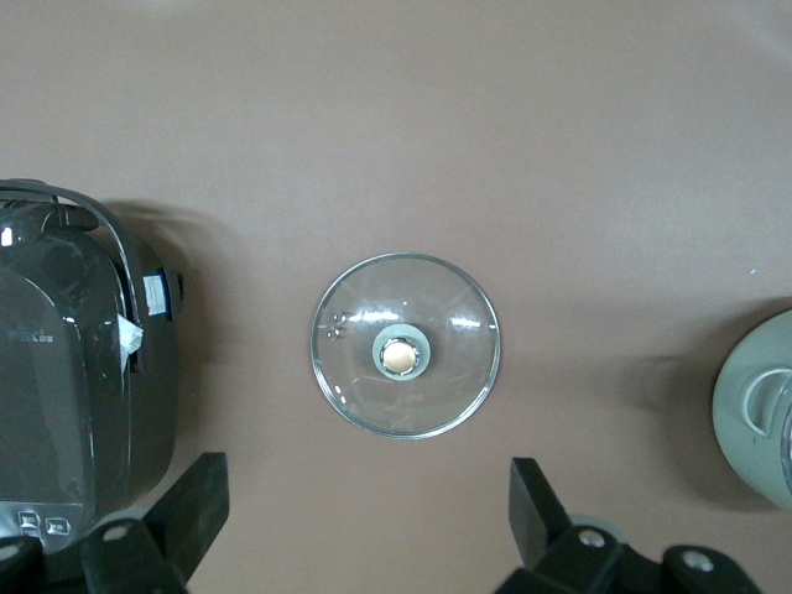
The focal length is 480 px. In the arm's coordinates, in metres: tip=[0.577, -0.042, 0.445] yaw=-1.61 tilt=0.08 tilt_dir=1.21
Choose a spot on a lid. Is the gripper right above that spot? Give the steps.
Lid: pixel (405, 340)
Where the gripper would land: (417, 331)
Offset right in the image: about -0.014 m
Offset up in the image: about -0.009 m
Image right, in the arm's axes = (cos(yaw), sin(yaw)) = (cos(-1.61), sin(-1.61)) = (-0.039, -0.999)
Image up, in the arm's axes = (-sin(yaw), cos(yaw)) = (0.999, -0.039)
Move = offset right * image right + offset up * image up = -0.014 * (-0.039, -0.999) + (-0.009) * (0.999, -0.039) = (-0.008, 0.014) m
New position = tip + move = (0.577, -0.042) + (-0.008, 0.014) = (0.569, -0.028) m
Length of the move = sqrt((-0.008)^2 + 0.014^2) = 0.016 m
Lined up (within 0.02 m)? 0.016 < 0.02, so yes
